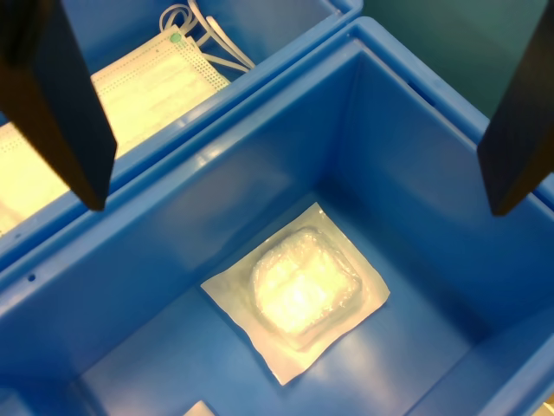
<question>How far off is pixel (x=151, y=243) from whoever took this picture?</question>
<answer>229 mm, roughly.</answer>
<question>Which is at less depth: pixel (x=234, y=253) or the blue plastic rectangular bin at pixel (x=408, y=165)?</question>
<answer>It's the blue plastic rectangular bin at pixel (x=408, y=165).</answer>
